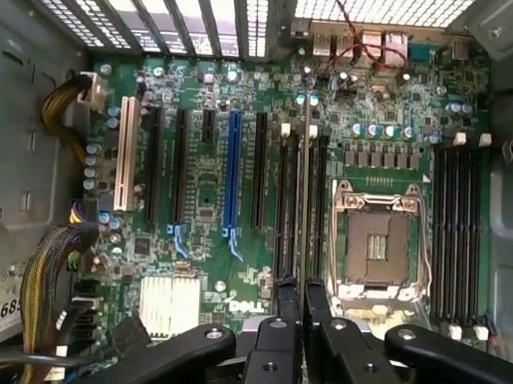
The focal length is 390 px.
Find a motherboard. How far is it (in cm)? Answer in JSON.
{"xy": [239, 176], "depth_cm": 30.6}
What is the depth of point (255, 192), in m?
0.300
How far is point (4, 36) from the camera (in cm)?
21.2
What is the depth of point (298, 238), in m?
0.303
